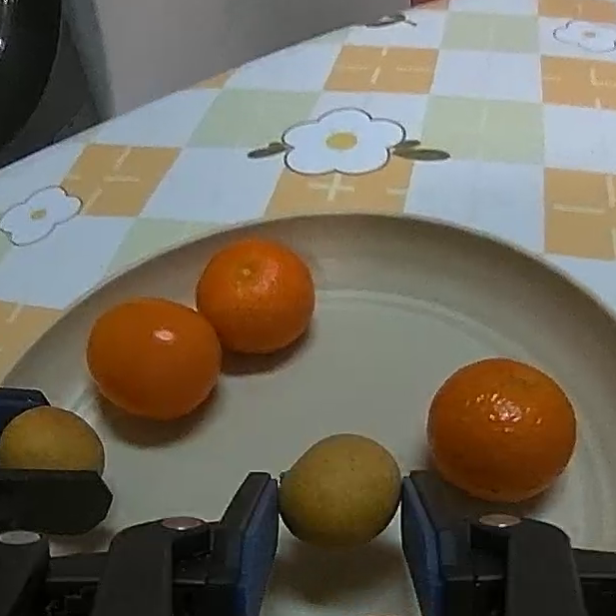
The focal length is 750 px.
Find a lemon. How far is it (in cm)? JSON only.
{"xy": [340, 487], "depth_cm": 13.8}
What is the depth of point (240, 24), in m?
1.12
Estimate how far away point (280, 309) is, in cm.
22.1
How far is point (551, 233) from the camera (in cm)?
26.8
